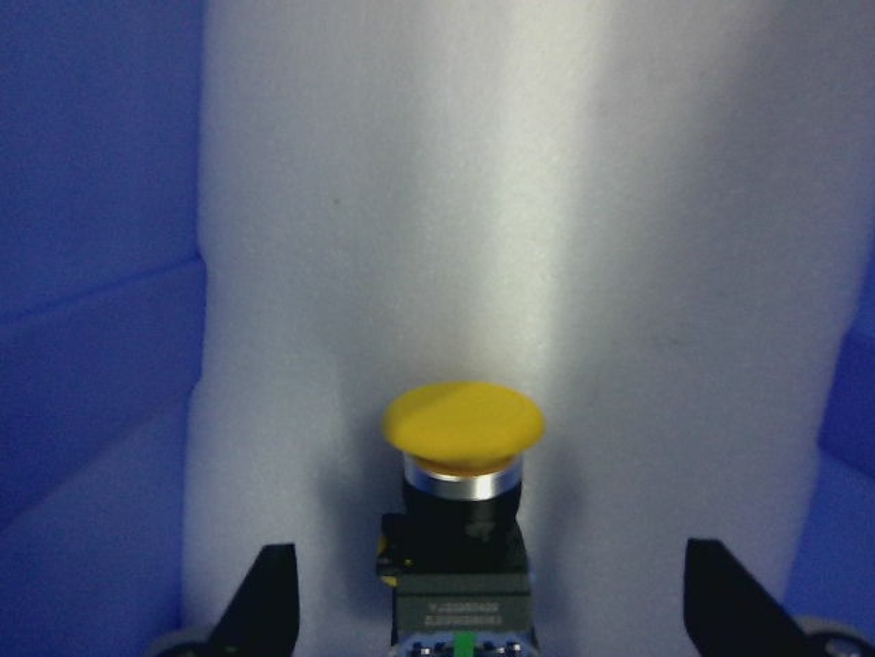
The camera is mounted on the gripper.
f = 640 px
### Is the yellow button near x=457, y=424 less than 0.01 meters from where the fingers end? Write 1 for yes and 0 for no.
0

